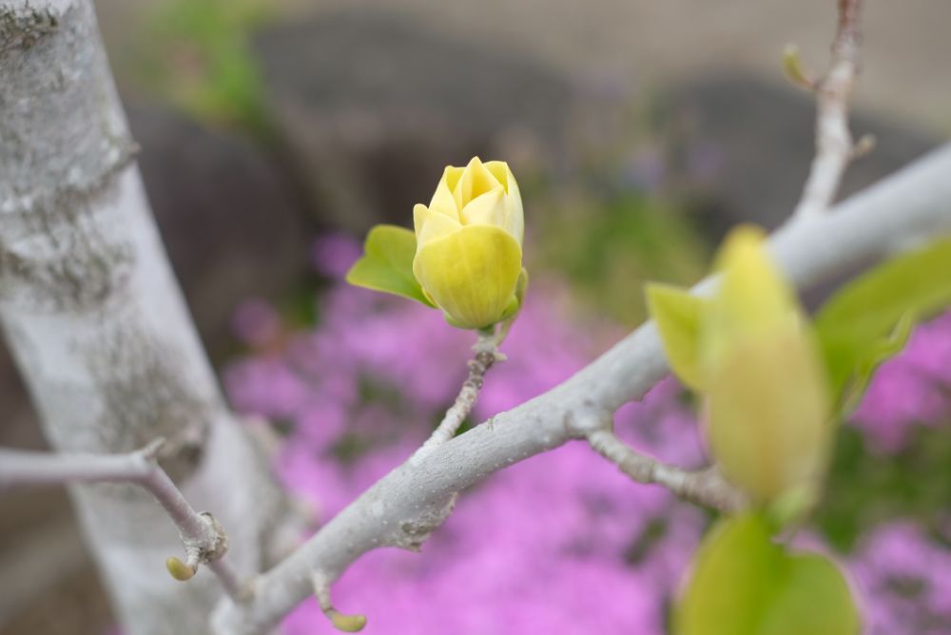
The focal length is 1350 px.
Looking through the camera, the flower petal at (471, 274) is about 38.1 cm away.
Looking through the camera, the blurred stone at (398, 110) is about 190.1 cm away.
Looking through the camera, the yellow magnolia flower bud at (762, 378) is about 28.6 cm away.
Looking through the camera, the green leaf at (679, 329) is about 32.9 cm away.
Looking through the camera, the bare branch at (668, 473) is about 36.0 cm away.
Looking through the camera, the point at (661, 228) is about 178.7 cm away.
